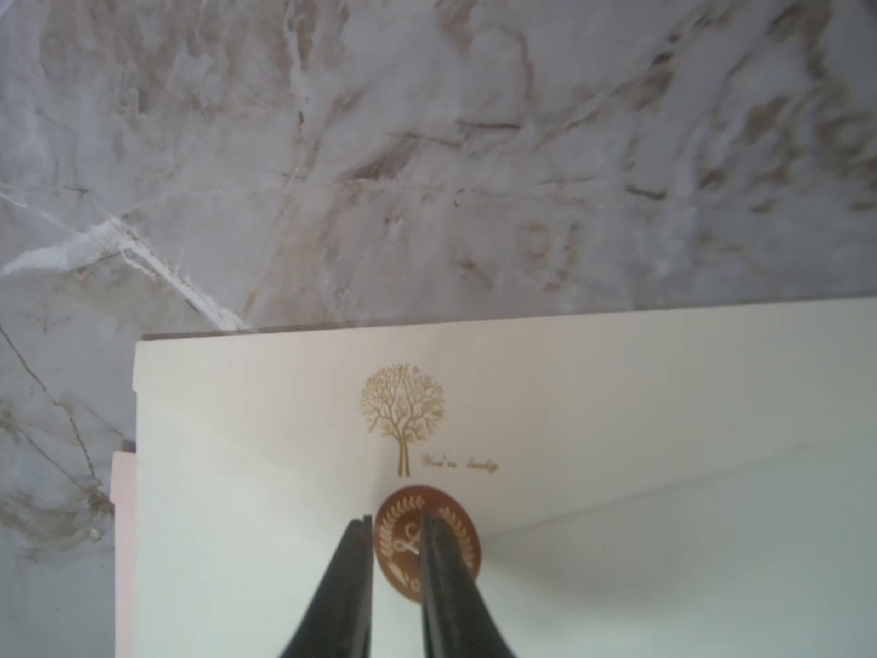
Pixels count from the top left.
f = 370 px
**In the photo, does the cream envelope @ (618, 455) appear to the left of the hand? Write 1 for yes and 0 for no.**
0

